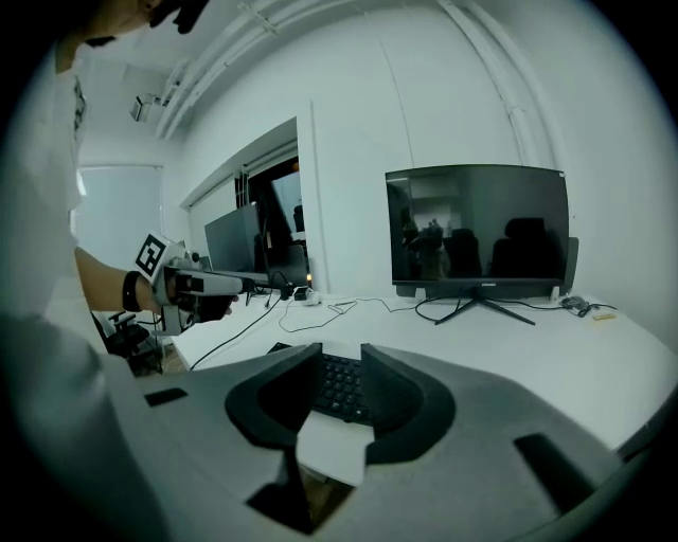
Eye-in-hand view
i need the depth for the surface at (389,390)
A rough figure will do.
about 0.07 m
Compute the depth of the surface at (357,232) in camera coordinates. A rough figure will do.
about 0.76 m
Is the surface at (334,390) farther from the camera than the surface at (364,232)?
no
Of the surface at (243,204) and the surface at (368,241), which has the smaller depth?
the surface at (368,241)
How far is the surface at (204,323) from me, looking through this camera? A rough figure will do.
about 0.55 m
In three-dimensional space, how far apart are the surface at (368,241) and the surface at (243,204)? A rough figure will do.
about 1.28 m
Straight-line distance, the surface at (204,323) to the surface at (364,232)? A rough figure will do.
about 0.84 m
Please compute the straight-line distance between the surface at (357,232) and the surface at (334,390). A rough figure will do.
about 0.65 m
